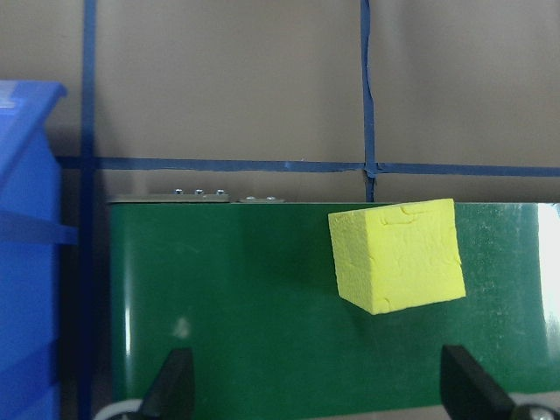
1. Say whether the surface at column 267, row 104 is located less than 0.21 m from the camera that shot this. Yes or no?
No.
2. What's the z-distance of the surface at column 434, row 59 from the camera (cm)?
39.6 cm.
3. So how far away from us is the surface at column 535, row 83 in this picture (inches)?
16.3 in.
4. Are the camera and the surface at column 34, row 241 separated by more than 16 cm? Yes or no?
Yes.
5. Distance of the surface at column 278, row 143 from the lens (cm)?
36.0 cm.
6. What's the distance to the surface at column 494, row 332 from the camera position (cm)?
30.2 cm.
